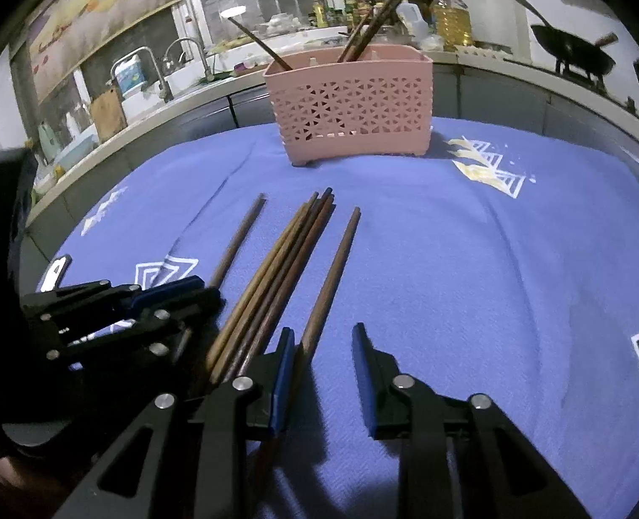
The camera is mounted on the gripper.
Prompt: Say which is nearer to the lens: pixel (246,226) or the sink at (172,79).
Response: pixel (246,226)

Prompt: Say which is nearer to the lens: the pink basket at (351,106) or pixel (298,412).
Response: pixel (298,412)

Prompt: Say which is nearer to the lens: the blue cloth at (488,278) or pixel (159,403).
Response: pixel (159,403)

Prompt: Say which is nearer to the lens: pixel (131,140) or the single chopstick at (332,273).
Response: the single chopstick at (332,273)

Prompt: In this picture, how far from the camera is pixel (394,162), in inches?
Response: 9.3 in

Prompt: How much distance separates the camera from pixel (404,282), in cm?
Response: 14.4 cm

